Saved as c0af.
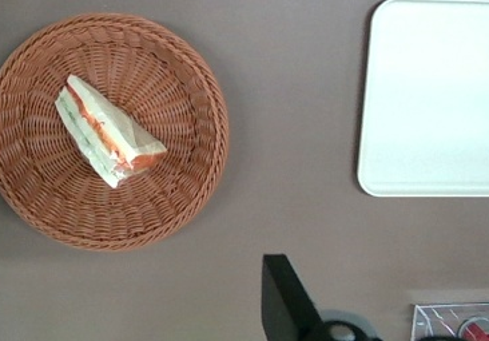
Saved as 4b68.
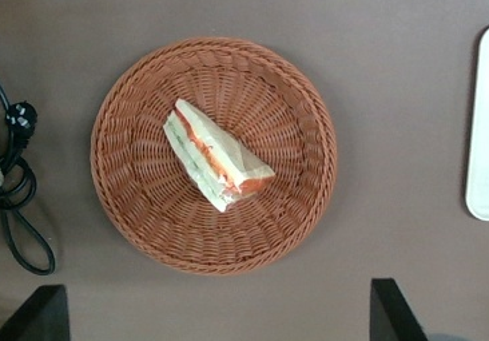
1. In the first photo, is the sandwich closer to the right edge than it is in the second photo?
No.
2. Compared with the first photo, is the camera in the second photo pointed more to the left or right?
Left.
